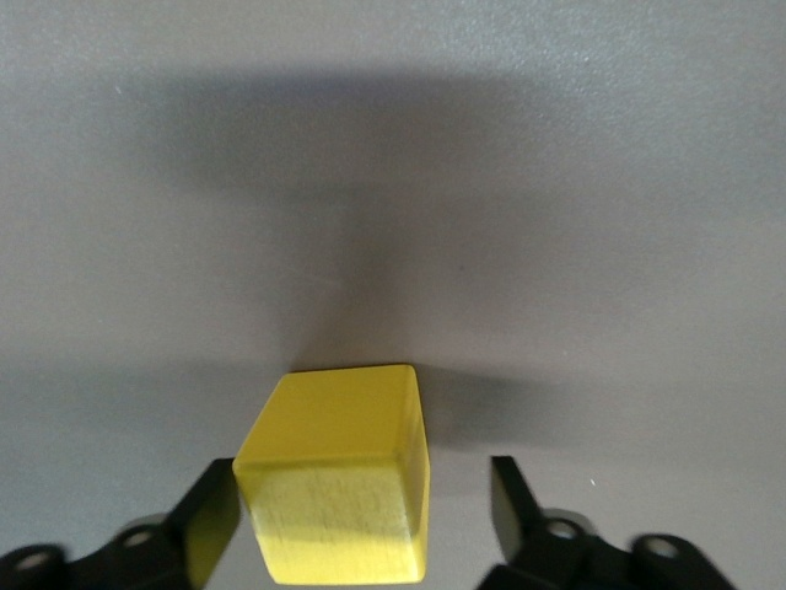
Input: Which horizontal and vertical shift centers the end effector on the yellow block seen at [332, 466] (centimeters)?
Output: Left by 0.7 centimetres / up by 1.7 centimetres
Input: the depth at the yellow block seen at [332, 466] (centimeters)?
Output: Around 13.0 centimetres
